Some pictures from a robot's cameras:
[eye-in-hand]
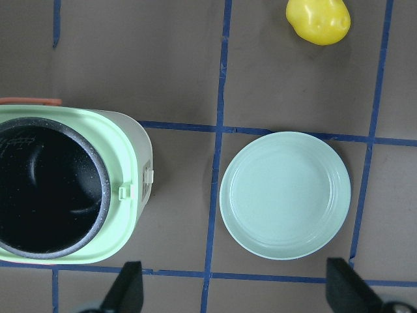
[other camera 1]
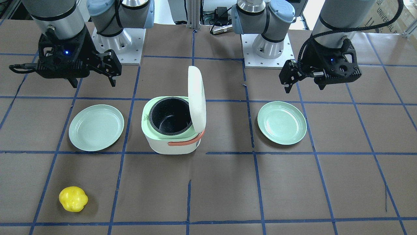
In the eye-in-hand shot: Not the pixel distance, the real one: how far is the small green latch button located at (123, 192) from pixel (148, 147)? 11.6 cm
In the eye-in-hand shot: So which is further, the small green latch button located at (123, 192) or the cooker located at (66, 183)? the cooker
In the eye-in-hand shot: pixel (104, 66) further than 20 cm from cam yes
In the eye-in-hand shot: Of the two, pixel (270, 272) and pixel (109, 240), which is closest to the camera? pixel (109, 240)
